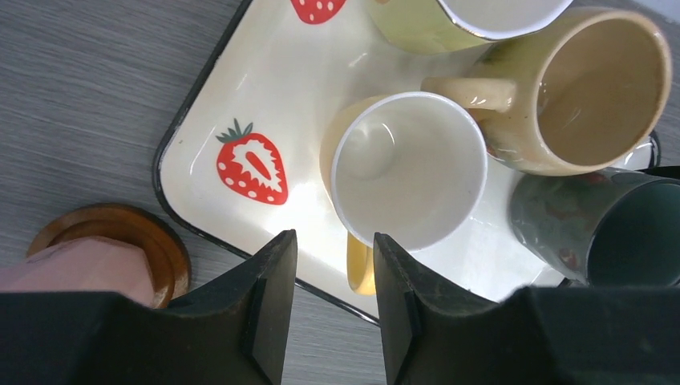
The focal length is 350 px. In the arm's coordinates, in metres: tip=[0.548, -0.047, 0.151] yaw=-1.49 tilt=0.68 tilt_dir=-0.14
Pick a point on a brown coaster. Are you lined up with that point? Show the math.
Brown coaster: pixel (121, 222)
Where the gripper would land if it went straight down: (307, 184)
Offset right in the picture ~ -0.132 m
Offset up in the picture ~ -0.022 m
Picture right, in the arm's axes = (cos(yaw), sin(yaw)) = (cos(-1.49), sin(-1.49)) = (0.081, -0.997)
Picture up, in the arm's axes = (-sin(yaw), cos(yaw)) = (0.997, 0.081)
Move = offset right * picture right + offset up * picture up = -0.132 * (0.081, -0.997) + (-0.022) * (0.997, 0.081) = (-0.033, 0.130) m
Goal = tip + move = (0.548, -0.047) + (-0.033, 0.130) = (0.515, 0.083) m
Length of the move = sqrt((-0.033)**2 + 0.130**2) = 0.134 m
Lined up (within 0.02 m)? 0.134 >= 0.02, so no
